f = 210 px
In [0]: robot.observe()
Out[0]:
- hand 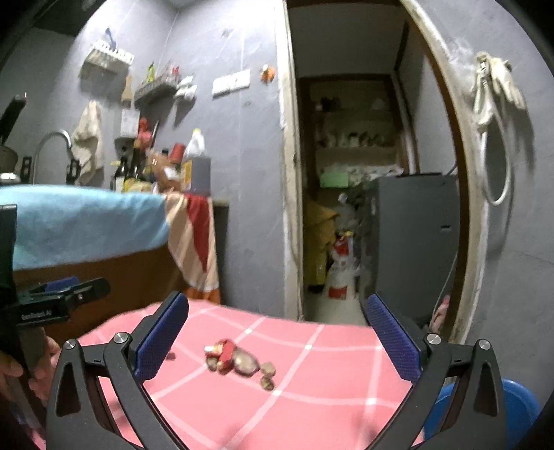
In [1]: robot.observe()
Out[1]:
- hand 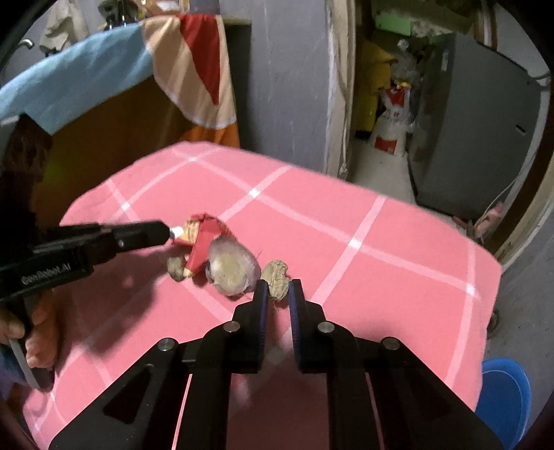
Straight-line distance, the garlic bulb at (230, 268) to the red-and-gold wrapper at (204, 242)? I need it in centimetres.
2.8
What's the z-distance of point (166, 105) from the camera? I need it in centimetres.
30.1
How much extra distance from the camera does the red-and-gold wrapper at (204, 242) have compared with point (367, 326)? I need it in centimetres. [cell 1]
2.9
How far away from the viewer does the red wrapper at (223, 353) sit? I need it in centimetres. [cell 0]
24.1
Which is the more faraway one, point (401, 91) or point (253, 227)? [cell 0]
point (401, 91)
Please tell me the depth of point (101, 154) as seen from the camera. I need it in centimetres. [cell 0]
65.4
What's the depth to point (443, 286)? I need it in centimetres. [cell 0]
85.1
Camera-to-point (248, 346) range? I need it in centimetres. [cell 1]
7.0
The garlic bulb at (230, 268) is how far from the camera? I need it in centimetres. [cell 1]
13.1
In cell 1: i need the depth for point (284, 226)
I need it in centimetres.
17.8
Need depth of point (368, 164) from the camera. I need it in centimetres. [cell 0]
175.1
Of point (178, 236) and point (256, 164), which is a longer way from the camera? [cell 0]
point (256, 164)
